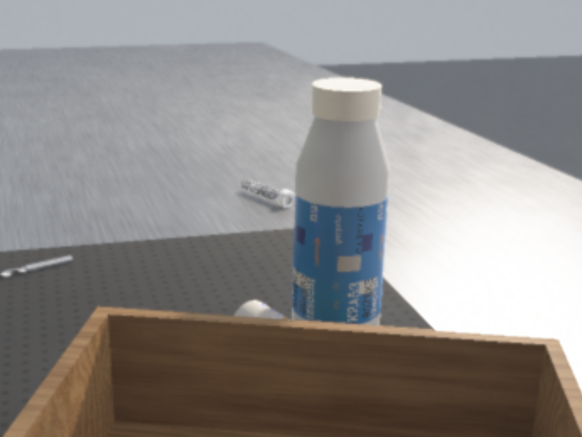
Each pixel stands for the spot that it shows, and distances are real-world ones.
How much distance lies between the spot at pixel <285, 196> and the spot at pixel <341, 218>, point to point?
21.9 centimeters
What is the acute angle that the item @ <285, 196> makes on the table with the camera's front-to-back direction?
42°
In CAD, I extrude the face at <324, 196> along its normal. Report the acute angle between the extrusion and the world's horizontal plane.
0°
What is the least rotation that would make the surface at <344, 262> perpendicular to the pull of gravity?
90°
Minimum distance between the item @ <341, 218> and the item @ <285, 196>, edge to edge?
16.8 centimeters
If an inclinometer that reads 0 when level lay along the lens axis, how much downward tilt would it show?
19°
